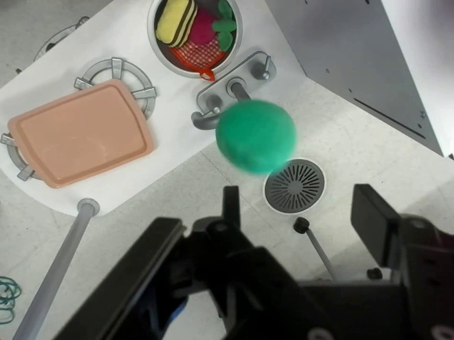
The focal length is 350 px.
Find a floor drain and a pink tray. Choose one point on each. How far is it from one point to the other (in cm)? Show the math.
Floor drain: pixel (293, 188), depth ≈ 123.7 cm
Pink tray: pixel (80, 134), depth ≈ 62.4 cm
Difference across the image ≈ 49.9 cm
Depth difference = 123.7 − 62.4 = 61.3 cm
Distance = √(difference across the image² + depth difference²) = √(49.9² + 61.3²) = 79.0 cm
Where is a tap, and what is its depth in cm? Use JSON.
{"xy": [239, 88], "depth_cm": 60.4}
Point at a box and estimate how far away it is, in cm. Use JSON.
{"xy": [352, 65], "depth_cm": 39.2}
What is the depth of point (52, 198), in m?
0.69
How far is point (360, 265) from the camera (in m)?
1.42
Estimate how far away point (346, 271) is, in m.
1.43
